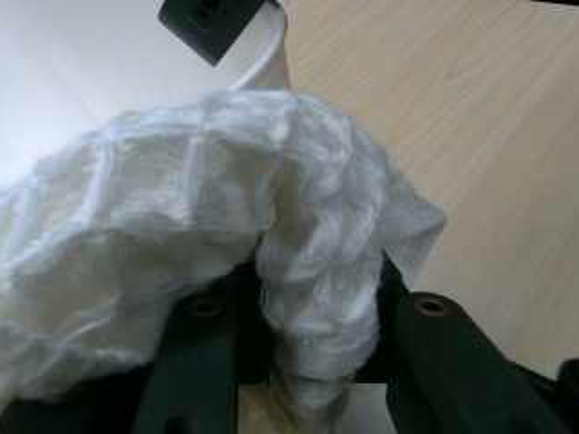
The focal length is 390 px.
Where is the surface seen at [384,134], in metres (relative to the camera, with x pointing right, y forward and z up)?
(0.067, 0.286, 0.059)

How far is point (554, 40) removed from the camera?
0.317m

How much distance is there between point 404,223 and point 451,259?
5.90 inches

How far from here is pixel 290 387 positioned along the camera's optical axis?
0.077 m

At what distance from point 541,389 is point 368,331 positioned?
0.027 meters

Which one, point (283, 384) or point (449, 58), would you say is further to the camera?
point (449, 58)

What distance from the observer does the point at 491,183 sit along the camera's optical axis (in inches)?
9.66

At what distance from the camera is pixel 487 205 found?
0.776 ft

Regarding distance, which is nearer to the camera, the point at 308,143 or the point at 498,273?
the point at 308,143

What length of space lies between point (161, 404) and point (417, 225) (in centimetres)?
6.3

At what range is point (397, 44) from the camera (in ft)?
1.151

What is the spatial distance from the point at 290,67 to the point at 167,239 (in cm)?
33.0

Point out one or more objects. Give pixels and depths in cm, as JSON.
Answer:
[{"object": "white cloth", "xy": [151, 235], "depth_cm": 5.8}]

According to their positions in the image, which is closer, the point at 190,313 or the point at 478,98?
the point at 190,313

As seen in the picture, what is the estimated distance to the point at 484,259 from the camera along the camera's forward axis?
217mm

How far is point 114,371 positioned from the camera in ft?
0.195

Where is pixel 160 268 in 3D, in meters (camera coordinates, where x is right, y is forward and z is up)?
(-0.021, 0.063, -0.009)

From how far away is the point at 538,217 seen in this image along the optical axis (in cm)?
22.7
